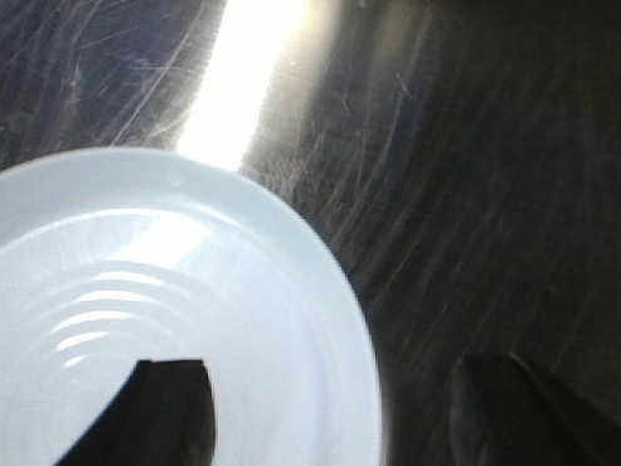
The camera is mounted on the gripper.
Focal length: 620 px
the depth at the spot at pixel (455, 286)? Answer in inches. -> I'd say 8.5 inches.
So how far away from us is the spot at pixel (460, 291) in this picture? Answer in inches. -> I'd say 8.5 inches.
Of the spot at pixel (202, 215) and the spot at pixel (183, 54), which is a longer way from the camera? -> It would be the spot at pixel (183, 54).
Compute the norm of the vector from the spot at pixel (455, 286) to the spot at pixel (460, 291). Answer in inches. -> Approximately 0.1 inches.
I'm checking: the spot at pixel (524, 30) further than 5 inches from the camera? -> Yes
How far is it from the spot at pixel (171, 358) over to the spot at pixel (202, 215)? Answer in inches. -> They're about 2.2 inches apart.
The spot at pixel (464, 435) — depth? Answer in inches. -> About 4.0 inches.
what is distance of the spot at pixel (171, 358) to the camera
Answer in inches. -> The depth is 8.6 inches.
